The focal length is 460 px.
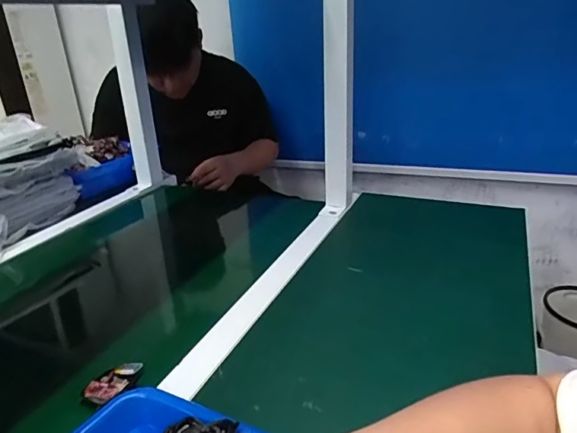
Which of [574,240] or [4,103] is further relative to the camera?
[4,103]

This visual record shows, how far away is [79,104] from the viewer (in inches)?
69.25

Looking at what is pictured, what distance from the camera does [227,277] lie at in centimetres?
120.2

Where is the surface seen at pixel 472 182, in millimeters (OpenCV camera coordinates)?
(415, -76, 1037)

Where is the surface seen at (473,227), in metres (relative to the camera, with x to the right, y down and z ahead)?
(0.259, 0.015, 0.645)

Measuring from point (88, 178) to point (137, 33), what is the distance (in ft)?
0.976

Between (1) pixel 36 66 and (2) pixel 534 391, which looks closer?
(2) pixel 534 391

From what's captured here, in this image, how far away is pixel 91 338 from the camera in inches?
69.71

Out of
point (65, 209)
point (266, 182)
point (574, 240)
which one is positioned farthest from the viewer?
point (266, 182)

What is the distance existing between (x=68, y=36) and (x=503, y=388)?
5.970ft

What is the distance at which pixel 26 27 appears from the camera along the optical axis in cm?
152.9

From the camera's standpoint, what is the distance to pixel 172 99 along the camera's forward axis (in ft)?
3.647

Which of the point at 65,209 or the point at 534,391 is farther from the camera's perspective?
the point at 65,209

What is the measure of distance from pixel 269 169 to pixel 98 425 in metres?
0.958

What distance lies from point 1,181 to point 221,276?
56.9cm

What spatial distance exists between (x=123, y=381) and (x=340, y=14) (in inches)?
23.26

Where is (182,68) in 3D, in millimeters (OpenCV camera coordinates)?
(-245, -339, 1058)

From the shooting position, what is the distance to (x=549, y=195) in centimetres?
98.8

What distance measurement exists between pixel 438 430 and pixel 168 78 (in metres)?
0.993

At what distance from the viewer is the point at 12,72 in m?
1.494

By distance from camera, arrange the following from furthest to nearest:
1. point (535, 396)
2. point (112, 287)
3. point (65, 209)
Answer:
point (112, 287)
point (65, 209)
point (535, 396)

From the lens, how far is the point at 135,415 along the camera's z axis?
0.376m

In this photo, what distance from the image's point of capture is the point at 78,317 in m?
1.737
